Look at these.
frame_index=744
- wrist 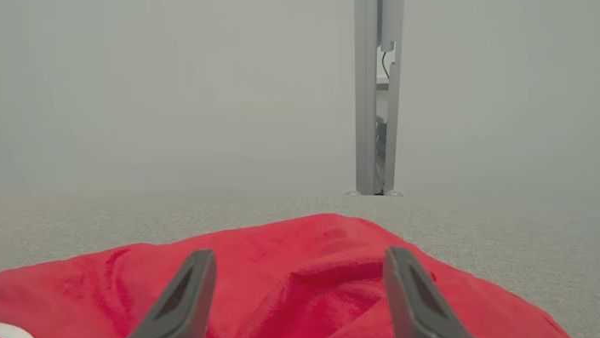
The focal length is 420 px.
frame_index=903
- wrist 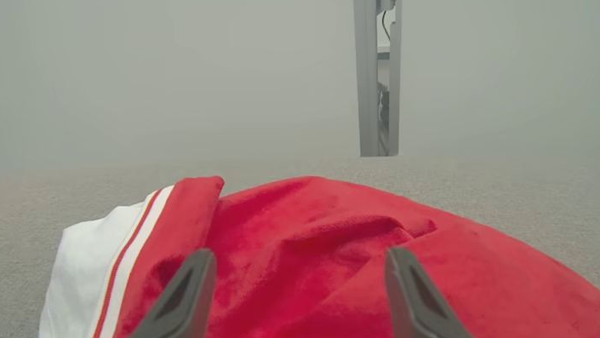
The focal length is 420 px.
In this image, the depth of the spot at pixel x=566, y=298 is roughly 21.6 cm.
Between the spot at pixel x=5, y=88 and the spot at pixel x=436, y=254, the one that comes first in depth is the spot at pixel x=436, y=254.
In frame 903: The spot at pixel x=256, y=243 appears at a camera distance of 29.4 cm.
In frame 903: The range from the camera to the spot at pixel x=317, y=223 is 24.2 cm.
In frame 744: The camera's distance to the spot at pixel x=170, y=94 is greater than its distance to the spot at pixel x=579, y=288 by 55.4 cm.
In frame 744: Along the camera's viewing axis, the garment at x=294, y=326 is 23.6 cm out.
